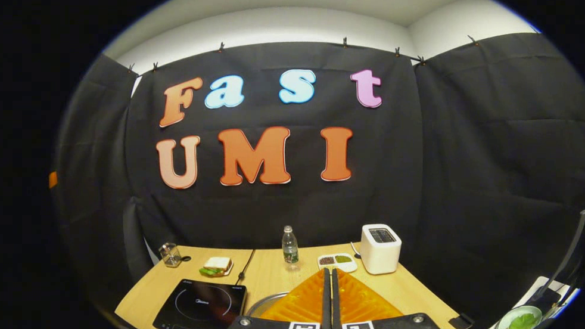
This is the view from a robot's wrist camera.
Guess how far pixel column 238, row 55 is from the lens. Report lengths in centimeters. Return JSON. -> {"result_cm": 92.0}
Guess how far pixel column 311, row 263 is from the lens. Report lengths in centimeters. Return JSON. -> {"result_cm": 68.8}
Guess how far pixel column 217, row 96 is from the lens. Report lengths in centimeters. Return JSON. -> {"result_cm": 91.3}
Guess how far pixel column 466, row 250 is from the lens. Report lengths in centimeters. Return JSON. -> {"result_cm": 50.9}
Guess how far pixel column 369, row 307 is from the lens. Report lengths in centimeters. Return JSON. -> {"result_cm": 6.8}
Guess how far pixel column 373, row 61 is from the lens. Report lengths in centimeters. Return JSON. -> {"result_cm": 91.6}
